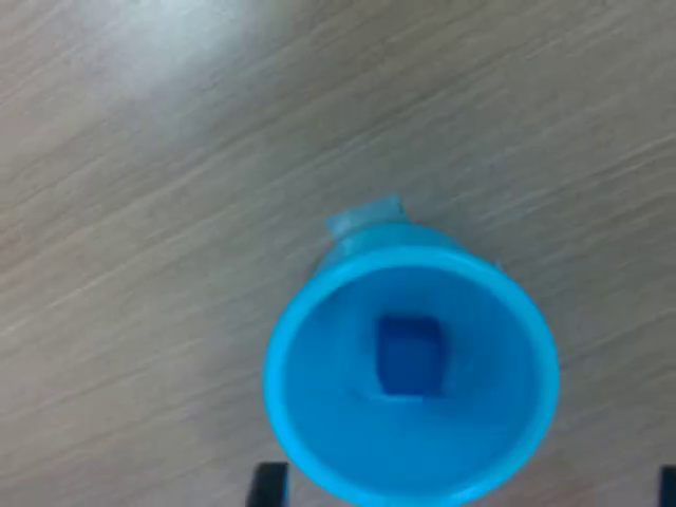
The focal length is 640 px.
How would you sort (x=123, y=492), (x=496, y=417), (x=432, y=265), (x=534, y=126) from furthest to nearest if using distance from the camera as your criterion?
(x=123, y=492)
(x=534, y=126)
(x=496, y=417)
(x=432, y=265)

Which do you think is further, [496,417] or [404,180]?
[404,180]

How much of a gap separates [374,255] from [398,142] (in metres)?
0.08

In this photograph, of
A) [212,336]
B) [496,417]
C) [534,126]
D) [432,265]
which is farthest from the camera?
[212,336]

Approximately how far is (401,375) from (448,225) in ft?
0.22

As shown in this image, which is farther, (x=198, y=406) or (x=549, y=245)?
(x=198, y=406)

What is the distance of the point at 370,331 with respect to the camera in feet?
0.94

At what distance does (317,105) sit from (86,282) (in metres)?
0.13

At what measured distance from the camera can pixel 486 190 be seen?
27.3cm

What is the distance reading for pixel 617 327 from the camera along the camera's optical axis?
28.9 cm

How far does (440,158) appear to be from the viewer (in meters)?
0.27

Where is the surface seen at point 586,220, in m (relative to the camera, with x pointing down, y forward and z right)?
(-0.015, 0.275, 0.106)

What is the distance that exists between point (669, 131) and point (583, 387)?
11.7 cm

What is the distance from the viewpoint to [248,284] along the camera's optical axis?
0.29 m

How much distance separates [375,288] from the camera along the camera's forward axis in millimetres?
281

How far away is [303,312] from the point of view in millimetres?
213

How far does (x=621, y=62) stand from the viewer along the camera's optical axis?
25.7cm

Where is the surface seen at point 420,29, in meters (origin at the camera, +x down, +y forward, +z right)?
(-0.089, 0.255, 0.033)

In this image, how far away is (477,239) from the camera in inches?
11.00

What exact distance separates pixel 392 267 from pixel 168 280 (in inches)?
3.94

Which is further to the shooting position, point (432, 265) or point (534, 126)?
point (534, 126)

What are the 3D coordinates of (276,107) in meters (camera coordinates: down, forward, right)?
(-0.061, 0.266, -0.025)

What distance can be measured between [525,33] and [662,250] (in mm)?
110
